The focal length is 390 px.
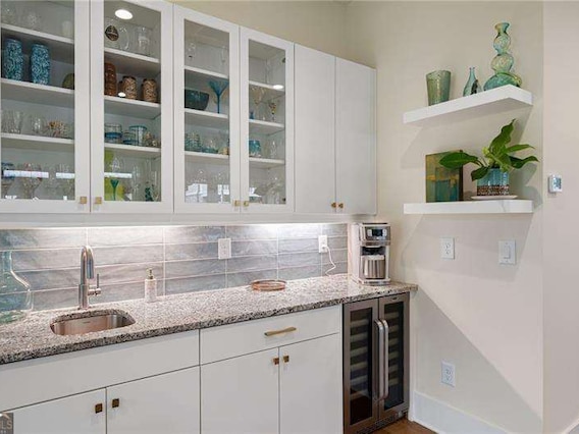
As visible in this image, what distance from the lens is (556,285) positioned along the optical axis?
2091 millimetres

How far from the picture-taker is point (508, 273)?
2138mm

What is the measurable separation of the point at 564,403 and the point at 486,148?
1449 millimetres

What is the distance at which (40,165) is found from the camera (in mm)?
1679

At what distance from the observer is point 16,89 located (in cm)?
164

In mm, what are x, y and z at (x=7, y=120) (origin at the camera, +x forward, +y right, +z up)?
(1615, -1198, 409)

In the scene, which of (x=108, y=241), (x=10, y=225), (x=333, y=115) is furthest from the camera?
(x=333, y=115)

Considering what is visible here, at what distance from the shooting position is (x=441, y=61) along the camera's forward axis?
2448mm

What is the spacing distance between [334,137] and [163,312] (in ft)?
4.99

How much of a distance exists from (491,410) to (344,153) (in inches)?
68.5

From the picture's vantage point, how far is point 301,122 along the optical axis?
7.90 ft

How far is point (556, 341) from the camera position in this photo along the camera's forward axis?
2095 mm

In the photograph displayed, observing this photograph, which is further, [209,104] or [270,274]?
[270,274]

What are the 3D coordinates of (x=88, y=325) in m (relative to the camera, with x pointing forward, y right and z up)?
(1.88, -0.99, -0.53)

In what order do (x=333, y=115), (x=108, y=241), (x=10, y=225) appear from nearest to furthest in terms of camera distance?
1. (x=10, y=225)
2. (x=108, y=241)
3. (x=333, y=115)

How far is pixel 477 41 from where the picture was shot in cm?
227

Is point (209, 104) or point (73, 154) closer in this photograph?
point (73, 154)

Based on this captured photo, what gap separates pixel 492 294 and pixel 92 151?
2207mm

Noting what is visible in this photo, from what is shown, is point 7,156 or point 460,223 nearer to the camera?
point 7,156

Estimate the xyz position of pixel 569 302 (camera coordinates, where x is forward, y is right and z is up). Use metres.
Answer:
(2.19, 1.53, -0.47)

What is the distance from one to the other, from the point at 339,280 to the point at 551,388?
4.21 ft

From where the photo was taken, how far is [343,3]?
3.10 metres

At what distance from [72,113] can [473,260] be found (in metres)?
2.24
